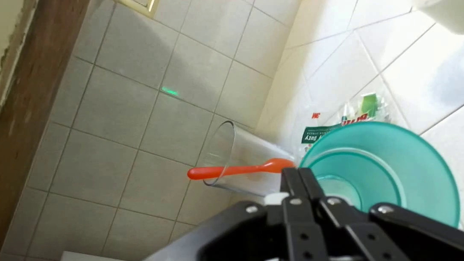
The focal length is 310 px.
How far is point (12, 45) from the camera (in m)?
0.204
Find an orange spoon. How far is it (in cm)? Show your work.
Position in the image: (200, 172)
Edge pixels: (187, 173), (293, 164)
Apparent size = √((293 - 187)² + (173 - 164)²) = 106 px
Physical size ≈ 14.7 cm
Depth = focal length · physical size / apparent size = 310 · 14.7 / 106 = 43.0 cm
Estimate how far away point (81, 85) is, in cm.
50.2
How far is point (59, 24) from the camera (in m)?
0.324
